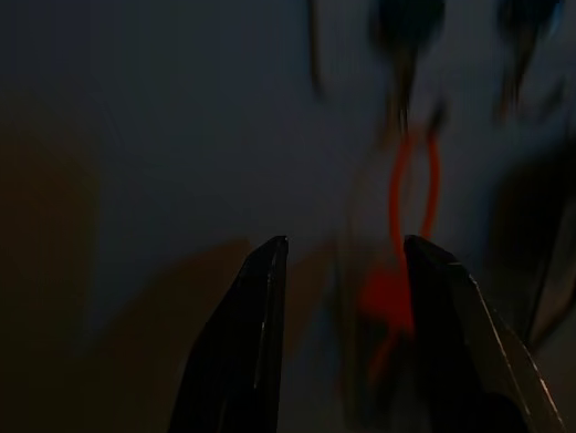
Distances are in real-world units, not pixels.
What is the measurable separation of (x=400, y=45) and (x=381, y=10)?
0.037ft

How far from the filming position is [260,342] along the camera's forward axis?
0.258 ft

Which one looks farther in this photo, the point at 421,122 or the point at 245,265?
the point at 421,122

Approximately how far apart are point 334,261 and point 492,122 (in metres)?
0.07

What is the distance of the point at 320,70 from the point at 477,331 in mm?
83

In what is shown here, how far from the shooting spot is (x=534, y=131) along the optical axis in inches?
5.70

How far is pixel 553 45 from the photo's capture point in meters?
0.13

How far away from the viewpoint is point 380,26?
12.2 centimetres

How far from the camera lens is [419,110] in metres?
0.13

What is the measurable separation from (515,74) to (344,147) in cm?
5.9

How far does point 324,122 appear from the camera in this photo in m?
0.13

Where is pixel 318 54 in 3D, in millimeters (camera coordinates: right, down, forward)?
(9, -46, 124)

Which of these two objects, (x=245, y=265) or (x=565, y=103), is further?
(x=565, y=103)

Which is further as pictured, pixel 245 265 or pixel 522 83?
pixel 522 83

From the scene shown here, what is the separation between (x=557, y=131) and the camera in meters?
0.15

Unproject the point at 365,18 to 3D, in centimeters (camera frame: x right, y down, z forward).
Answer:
(2.2, -5.5, 12.1)

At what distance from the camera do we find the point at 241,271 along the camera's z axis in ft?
0.29

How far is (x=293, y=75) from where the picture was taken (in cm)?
12.5

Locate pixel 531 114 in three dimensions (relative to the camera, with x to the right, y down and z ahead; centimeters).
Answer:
(8.1, -3.4, 14.2)

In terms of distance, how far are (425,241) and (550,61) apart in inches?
3.27

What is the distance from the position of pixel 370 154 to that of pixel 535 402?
0.289 ft
